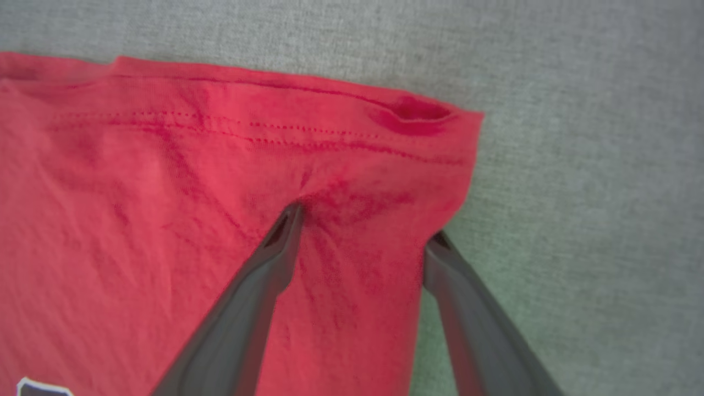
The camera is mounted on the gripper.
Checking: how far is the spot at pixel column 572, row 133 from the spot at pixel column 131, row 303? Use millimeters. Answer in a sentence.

The distance of the spot at pixel column 572, row 133 from the spot at pixel column 131, row 303 is about 189 millimeters.

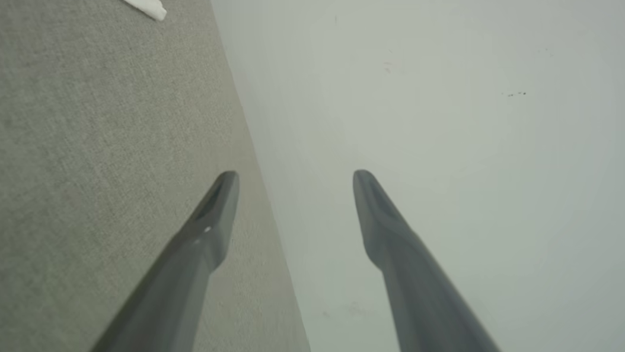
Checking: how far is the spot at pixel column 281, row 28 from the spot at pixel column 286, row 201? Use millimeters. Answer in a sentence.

The distance of the spot at pixel column 281, row 28 from the spot at pixel column 286, row 201 is about 400 millimeters.

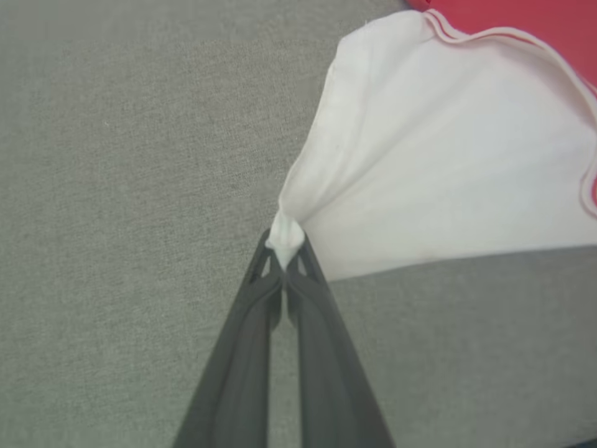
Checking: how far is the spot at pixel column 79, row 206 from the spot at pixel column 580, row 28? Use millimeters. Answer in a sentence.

The distance of the spot at pixel column 79, row 206 from the spot at pixel column 580, row 28 is about 343 millimeters.

